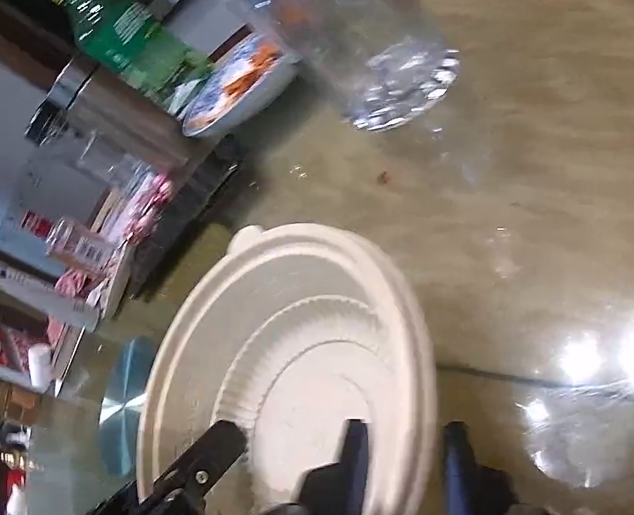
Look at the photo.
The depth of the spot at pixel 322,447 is 15.0 cm.
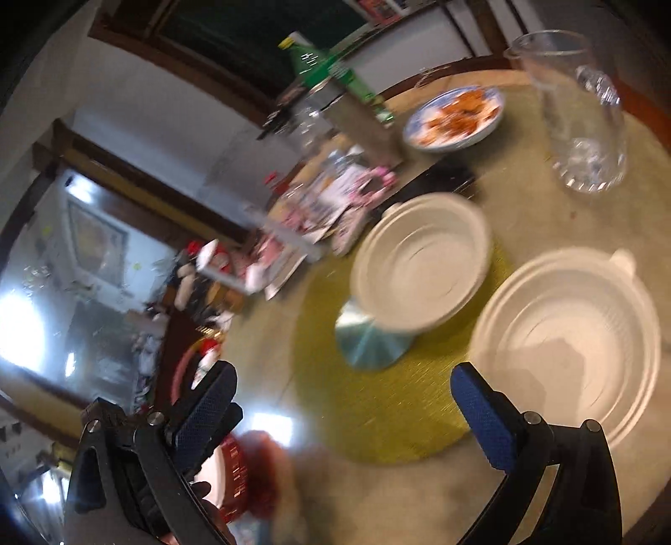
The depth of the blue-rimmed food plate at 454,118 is 31.9 cm.
